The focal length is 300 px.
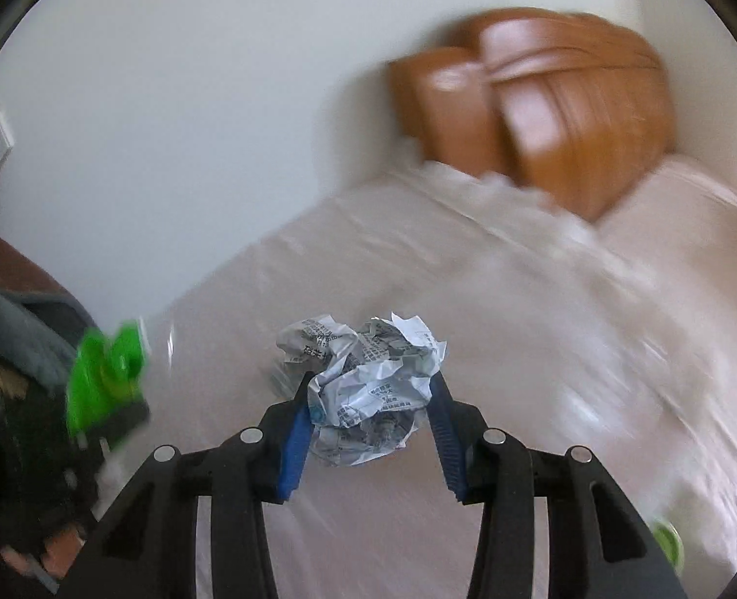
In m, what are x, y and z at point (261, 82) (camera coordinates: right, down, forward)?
(-0.163, -0.333, 0.350)

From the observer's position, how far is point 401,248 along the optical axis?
0.34m

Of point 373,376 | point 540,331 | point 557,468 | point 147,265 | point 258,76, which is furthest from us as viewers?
point 147,265

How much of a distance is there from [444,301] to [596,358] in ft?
0.49

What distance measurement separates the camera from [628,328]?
0.18 meters

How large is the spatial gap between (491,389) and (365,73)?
491 millimetres

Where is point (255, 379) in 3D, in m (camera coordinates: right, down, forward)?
(-0.119, 0.084, 0.291)

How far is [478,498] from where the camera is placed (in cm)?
6.2

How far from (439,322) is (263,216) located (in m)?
0.36

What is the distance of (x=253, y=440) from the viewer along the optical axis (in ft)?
0.24

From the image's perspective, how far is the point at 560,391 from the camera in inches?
7.36

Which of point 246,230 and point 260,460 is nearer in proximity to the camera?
point 260,460

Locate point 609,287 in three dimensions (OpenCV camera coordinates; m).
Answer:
(0.219, -0.012, 0.209)

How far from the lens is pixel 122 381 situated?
0.404ft

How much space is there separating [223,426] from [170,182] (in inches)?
14.84

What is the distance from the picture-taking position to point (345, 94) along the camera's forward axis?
16.05 inches

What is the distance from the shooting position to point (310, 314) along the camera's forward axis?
0.32 metres

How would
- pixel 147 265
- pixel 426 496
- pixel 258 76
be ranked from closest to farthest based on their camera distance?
pixel 426 496
pixel 258 76
pixel 147 265

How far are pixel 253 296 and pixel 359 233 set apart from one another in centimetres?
16.6

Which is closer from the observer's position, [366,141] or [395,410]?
[395,410]

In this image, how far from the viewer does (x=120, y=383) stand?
0.400 feet

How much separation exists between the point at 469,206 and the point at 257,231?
0.35m

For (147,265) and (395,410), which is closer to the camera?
(395,410)
